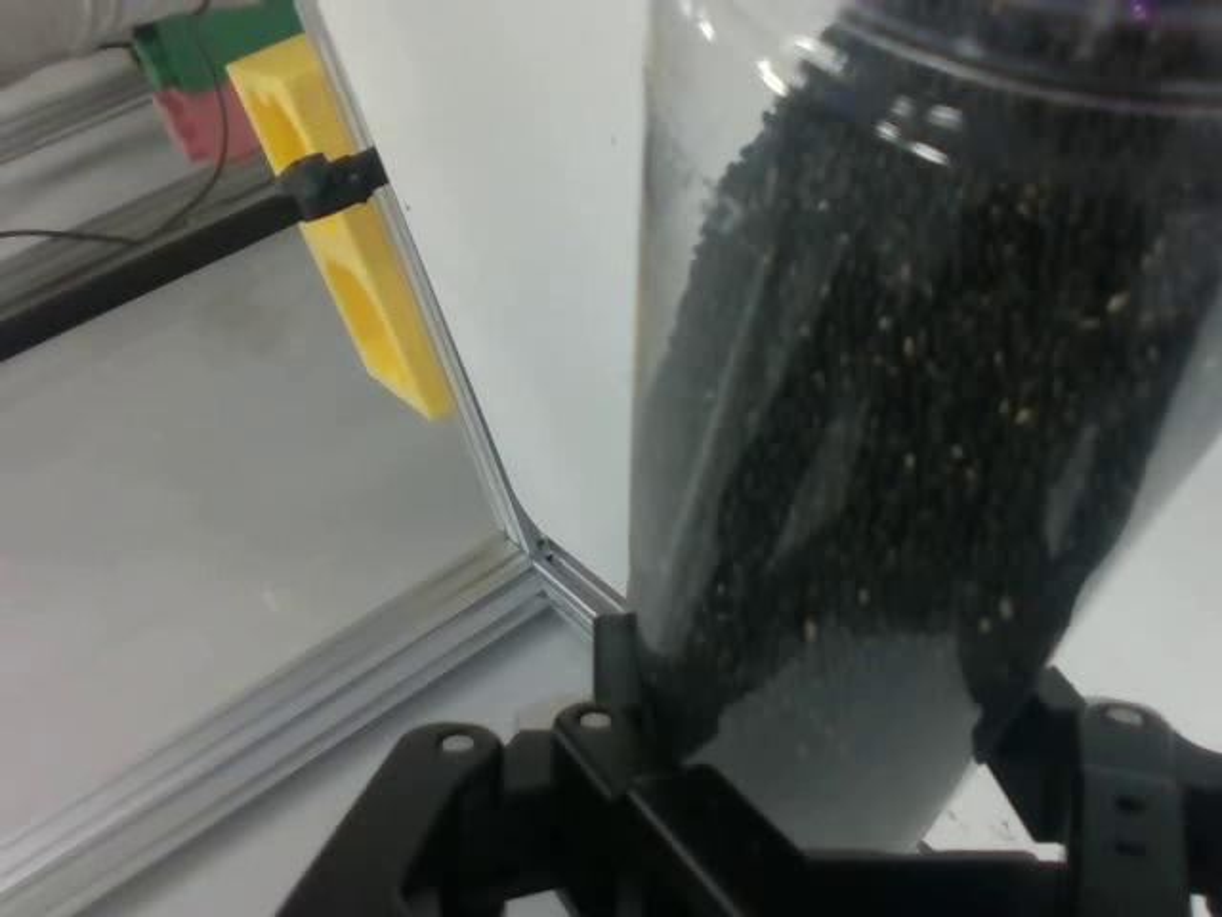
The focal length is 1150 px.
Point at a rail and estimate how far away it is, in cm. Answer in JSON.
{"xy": [384, 671], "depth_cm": 90.6}
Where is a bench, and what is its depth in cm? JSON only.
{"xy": [518, 230], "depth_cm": 55.3}
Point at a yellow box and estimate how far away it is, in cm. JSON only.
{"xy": [356, 270], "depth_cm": 87.7}
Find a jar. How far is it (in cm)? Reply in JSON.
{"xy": [919, 419], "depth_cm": 12.3}
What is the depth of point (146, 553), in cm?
115.6
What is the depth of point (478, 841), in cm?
12.9
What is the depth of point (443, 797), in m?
0.12
